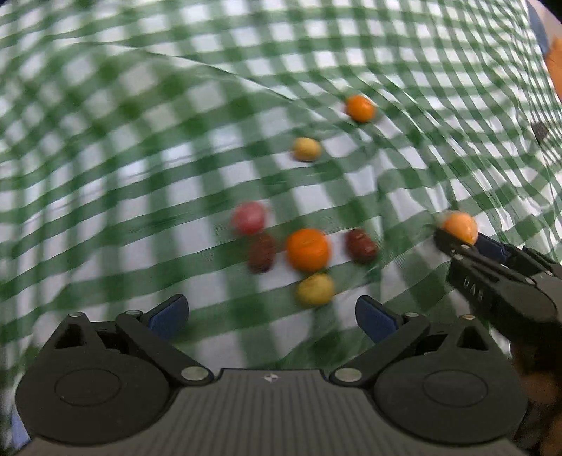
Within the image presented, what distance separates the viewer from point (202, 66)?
0.24 meters

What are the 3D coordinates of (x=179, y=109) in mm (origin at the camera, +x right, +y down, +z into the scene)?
(-110, -146, 268)

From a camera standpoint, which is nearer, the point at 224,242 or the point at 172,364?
the point at 172,364

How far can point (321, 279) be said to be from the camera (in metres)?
0.20

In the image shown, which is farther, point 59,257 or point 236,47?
point 236,47

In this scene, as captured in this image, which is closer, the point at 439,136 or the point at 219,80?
the point at 219,80

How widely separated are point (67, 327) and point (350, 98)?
0.38m

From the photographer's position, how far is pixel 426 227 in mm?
225

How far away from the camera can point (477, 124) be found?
13.04 inches

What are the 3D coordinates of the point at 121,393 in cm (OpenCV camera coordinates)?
(-3.5, 3.7, 4.5)

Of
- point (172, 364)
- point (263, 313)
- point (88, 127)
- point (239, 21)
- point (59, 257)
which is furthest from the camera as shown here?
point (239, 21)

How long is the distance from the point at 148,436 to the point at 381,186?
0.894 feet

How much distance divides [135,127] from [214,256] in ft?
0.66

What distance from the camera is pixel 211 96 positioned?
26.3cm

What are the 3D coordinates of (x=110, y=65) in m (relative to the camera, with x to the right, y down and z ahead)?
(-0.188, -0.195, 0.210)

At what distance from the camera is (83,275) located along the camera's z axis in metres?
0.21

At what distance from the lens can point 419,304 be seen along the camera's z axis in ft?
0.65

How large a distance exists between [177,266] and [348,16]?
1.553 ft

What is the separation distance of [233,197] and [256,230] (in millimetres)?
54

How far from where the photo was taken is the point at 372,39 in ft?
1.15

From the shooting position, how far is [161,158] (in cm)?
29.4

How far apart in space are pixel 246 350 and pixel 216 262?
0.08m

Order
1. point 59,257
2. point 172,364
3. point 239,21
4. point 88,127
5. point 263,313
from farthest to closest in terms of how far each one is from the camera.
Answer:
point 239,21 → point 88,127 → point 59,257 → point 263,313 → point 172,364
